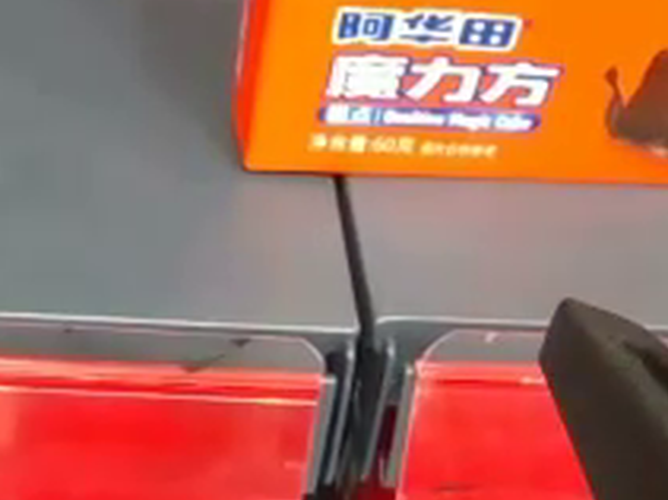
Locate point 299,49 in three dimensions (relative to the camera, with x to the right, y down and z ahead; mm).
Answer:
(-8, -39, 214)

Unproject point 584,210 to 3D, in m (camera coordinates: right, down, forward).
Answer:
(0.051, -0.008, 0.243)

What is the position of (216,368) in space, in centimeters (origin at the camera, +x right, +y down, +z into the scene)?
(-2.2, 2.3, 19.9)

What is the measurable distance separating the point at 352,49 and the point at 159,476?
9.3 cm

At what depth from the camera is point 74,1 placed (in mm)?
274

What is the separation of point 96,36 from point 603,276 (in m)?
0.132

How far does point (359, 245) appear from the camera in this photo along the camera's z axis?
8.84 inches

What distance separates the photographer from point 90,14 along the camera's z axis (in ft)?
0.887

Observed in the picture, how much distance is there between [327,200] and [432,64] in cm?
3.5

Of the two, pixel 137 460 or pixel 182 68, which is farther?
pixel 182 68

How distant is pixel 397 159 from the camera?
9.33 inches

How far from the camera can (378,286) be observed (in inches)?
8.52

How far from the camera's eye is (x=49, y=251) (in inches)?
8.23

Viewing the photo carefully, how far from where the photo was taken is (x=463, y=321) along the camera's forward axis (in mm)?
214

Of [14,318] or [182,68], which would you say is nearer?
[14,318]

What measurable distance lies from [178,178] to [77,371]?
0.056 m

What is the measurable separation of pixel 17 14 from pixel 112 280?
0.321 feet

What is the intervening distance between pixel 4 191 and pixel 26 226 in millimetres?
13

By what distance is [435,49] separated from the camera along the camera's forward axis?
0.219 m

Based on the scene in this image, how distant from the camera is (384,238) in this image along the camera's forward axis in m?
0.226
